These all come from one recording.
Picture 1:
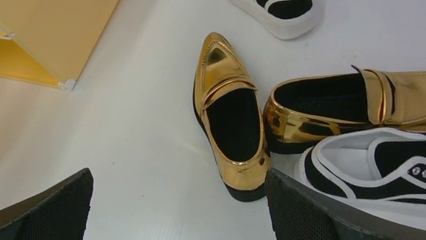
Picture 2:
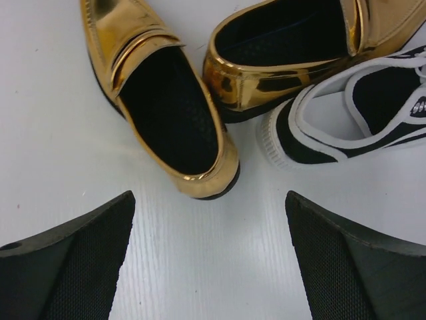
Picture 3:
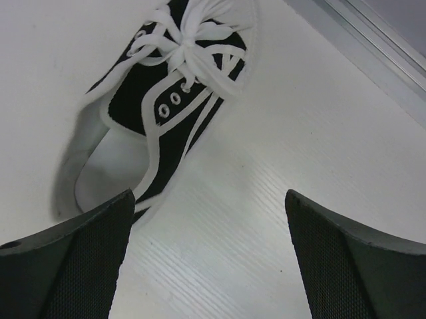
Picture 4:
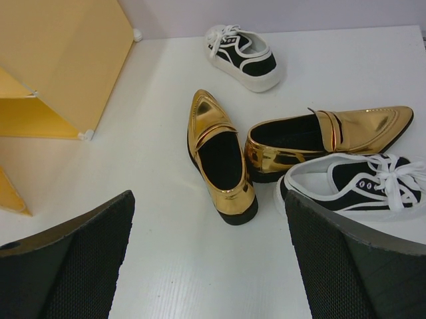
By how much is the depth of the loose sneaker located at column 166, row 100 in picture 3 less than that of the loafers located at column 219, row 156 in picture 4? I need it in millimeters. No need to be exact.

243

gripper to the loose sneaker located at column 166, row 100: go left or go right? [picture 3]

left

